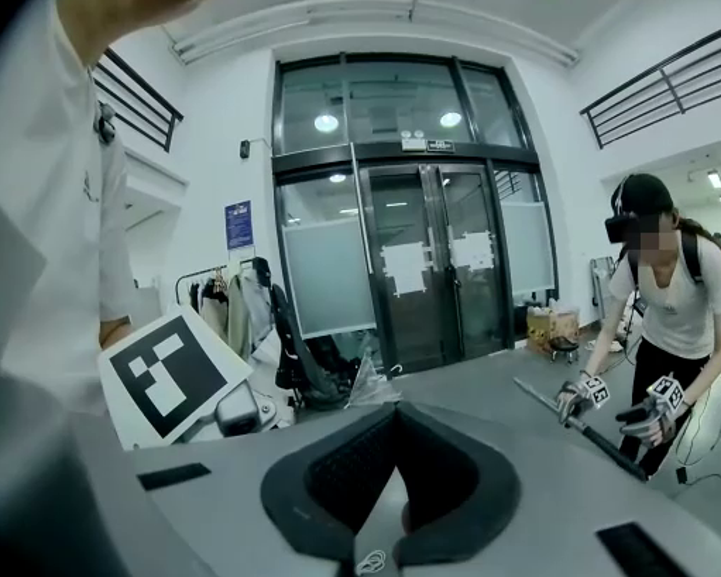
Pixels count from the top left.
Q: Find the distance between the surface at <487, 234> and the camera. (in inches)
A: 87.9 inches.
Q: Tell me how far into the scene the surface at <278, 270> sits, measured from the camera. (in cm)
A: The depth is 217.9 centimetres.
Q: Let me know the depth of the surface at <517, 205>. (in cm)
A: 223.4 centimetres or so.
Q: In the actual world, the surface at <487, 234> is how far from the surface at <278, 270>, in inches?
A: Just about 94.1 inches.
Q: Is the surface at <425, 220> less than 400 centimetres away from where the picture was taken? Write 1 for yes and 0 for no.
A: 1
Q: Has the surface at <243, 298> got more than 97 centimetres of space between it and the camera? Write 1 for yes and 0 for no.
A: 1
